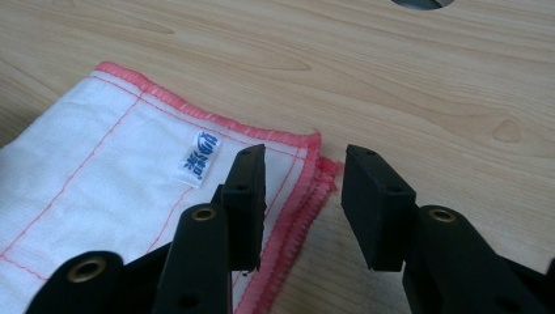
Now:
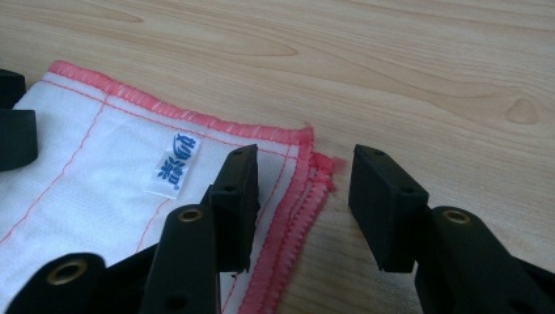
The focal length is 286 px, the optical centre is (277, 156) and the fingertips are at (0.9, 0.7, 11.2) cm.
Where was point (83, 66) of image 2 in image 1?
[125, 66]
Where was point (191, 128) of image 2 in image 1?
[214, 128]
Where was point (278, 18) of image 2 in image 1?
[294, 37]
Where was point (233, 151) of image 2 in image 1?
[241, 151]
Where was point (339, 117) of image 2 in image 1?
[344, 126]
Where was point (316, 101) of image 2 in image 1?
[324, 111]
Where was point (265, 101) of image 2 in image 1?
[279, 109]
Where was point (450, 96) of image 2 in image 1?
[444, 114]
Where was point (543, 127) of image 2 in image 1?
[525, 146]
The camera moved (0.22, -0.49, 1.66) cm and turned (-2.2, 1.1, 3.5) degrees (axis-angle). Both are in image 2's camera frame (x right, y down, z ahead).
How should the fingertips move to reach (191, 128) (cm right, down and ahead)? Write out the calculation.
In image 1: (214, 128)
Lens distortion: small
Without the rotation = (214, 128) rotated by (2.2, -1.1, -3.5) degrees = (206, 121)
Shift in x = 206 − 191 = 15 px
Pixels from centre = 206 − 277 = -71 px
Depth = (focal length × move right − pixels from centre × move ahead) ÷ shift = (286 × 0.22 − (-71) × 1.66) ÷ 15 = (62.92 − (-117.86)) ÷ 15 = 180.78 ÷ 15 = 12.1 cm
Right of the camera = (x − centre x) × depth ÷ focal length = (191 − 277) × 12.1 ÷ 286 = -3.6 cm
Down from the camera = (y − centre y) × depth ÷ focal length = (128 − 156) × 12.1 ÷ 286 = -1.2 cm
Offset = (right, down, depth) − fingertips = (-3.6, -1.2, 12.1) − (0.9, 0.7, 11.2) = (-4.5, -1.9, 0.9) cm
Between the fingers? maybe
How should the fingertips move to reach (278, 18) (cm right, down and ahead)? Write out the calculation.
In image 1: (294, 37)
Lens distortion: small
Without the rotation = (294, 37) rotated by (2.2, -1.1, -3.5) degrees = (281, 23)
Shift in y = 23 − 18 = 5 px, too small to triangulate
Depth by eye ≈ 16.2 cm
Right of the camera = (x − centre x) × depth ÷ focal length = (278 − 277) × 16.2 ÷ 286 = 0.1 cm
Down from the camera = (y − centre y) × depth ÷ focal length = (18 − 156) × 16.2 ÷ 286 = -7.8 cm
Offset = (right, down, depth) − fingertips = (0.1, -7.8, 16.2) − (0.9, 0.7, 11.2) = (-0.8, -8.5, 5.0) cm
Between the fingers? no
